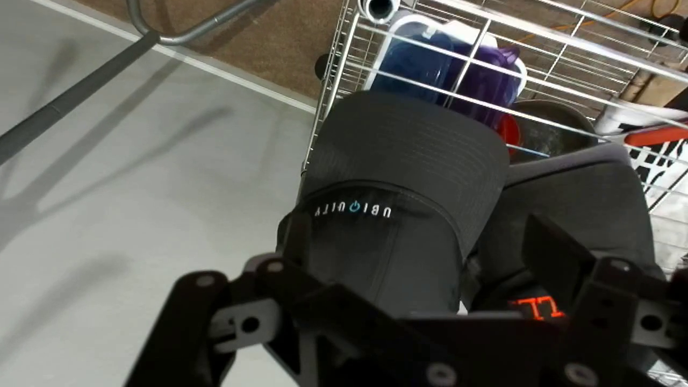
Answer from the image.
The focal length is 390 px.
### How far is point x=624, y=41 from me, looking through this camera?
1248 millimeters

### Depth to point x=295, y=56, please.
1297 millimeters

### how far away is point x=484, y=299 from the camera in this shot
394 millimeters

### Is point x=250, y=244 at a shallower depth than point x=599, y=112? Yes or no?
no

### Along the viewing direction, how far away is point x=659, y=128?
609 millimeters

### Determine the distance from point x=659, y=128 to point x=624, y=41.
844 millimeters

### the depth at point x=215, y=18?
996 millimeters

